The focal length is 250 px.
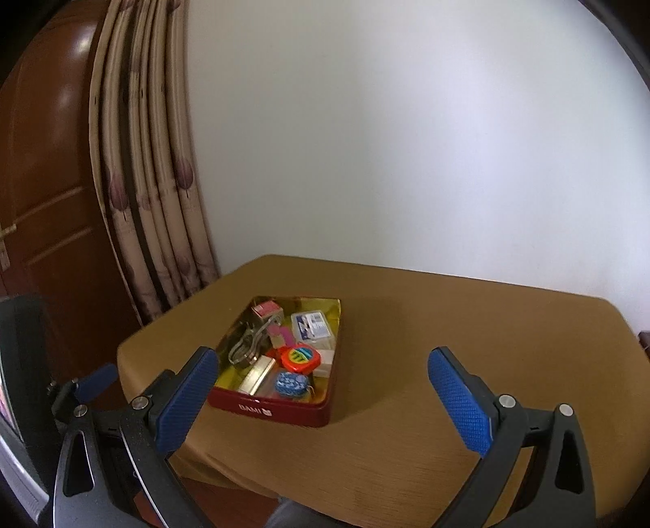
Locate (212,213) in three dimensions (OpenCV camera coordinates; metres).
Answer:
(-0.434, -0.246, 0.898)

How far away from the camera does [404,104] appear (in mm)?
462

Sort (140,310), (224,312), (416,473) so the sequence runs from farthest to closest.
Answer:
(140,310), (224,312), (416,473)

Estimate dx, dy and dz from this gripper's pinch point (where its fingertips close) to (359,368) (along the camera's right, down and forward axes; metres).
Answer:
(0.053, 0.100, 0.226)

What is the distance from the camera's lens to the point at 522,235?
461 mm

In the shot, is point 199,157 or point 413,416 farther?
point 199,157

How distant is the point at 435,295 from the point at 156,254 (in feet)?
2.982

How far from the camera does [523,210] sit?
437 millimetres

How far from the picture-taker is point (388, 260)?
2.163 feet

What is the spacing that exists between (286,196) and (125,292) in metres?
0.731

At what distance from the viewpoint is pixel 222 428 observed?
266 millimetres

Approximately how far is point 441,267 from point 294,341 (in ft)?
1.418

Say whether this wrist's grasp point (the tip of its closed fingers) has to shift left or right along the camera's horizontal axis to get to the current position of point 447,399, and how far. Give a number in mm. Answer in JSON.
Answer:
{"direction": "right", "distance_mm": 51}

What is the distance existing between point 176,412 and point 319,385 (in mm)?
276

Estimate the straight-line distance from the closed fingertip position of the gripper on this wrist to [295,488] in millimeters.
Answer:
201

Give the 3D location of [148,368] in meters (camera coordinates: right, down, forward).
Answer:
(-0.327, 0.170, 0.365)

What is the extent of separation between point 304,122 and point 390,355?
605 millimetres

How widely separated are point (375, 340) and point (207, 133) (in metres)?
0.886

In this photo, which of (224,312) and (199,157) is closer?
(224,312)

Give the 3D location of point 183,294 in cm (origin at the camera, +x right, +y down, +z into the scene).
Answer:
(-56.8, 7.1, 91.3)

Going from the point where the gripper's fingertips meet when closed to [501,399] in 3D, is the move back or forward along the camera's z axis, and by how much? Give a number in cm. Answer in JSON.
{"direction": "back", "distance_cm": 6.5}

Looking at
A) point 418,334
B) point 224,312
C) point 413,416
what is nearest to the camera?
point 413,416

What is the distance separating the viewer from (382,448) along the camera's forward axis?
0.234m

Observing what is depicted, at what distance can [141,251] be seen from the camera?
0.734 m

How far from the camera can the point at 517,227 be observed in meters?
0.461

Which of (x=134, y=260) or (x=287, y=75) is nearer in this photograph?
(x=287, y=75)

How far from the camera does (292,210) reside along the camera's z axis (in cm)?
72.9
